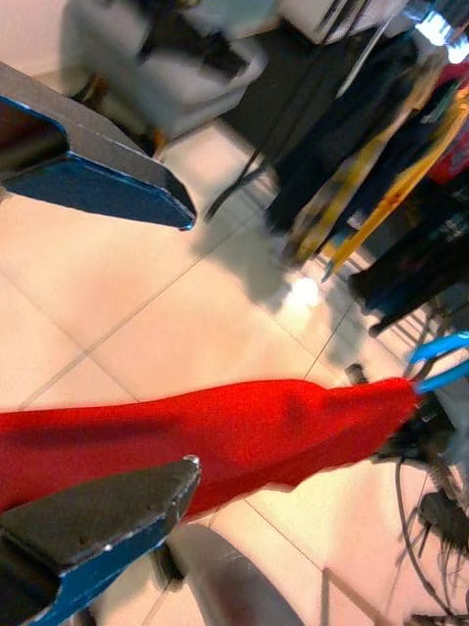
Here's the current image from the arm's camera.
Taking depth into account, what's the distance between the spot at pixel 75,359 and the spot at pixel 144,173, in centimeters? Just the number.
98.6
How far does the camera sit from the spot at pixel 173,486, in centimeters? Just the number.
9.5
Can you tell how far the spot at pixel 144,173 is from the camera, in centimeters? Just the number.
8.0
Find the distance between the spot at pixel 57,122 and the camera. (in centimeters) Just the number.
6.5
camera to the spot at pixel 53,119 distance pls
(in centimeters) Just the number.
6.5
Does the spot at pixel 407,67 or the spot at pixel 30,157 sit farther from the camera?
spot at pixel 407,67
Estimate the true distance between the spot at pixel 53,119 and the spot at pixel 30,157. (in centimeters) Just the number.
0.9
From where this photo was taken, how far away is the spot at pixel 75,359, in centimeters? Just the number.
98.0
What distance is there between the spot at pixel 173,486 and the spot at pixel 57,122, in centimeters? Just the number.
8.0
